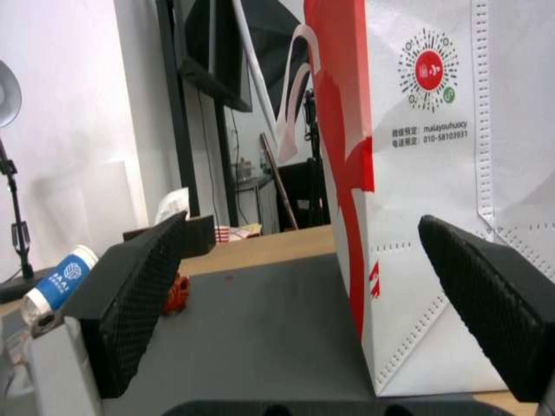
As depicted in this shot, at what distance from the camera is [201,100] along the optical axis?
1.284m

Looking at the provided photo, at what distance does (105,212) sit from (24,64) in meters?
0.417

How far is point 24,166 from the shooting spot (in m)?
0.893

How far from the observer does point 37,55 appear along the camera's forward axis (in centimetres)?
84.3

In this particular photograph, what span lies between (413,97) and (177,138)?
2.909 ft

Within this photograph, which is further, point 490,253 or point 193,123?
point 193,123

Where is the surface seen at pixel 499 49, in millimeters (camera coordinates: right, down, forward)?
(161, -87, 200)

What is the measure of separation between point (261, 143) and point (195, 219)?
6.991 feet

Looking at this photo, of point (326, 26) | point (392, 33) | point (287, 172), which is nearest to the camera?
point (392, 33)

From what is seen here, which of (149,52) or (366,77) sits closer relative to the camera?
(366,77)

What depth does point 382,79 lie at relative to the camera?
207mm

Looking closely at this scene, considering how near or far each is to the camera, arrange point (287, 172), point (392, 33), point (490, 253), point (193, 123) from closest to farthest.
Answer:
point (490, 253) < point (392, 33) < point (193, 123) < point (287, 172)

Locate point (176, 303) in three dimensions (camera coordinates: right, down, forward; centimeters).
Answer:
(-17.0, 11.7, 47.1)

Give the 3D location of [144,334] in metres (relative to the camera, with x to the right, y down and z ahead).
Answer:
(-0.041, 0.029, 0.086)

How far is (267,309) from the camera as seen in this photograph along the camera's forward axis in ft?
1.387

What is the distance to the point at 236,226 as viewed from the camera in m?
1.567

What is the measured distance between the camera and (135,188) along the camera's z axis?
86.1 cm

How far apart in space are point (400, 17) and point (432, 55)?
0.103ft

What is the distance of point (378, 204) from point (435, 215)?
44mm

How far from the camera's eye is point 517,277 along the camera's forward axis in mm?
78

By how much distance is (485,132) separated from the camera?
20.8 cm

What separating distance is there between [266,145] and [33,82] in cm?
204.6

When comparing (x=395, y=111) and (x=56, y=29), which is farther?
(x=56, y=29)
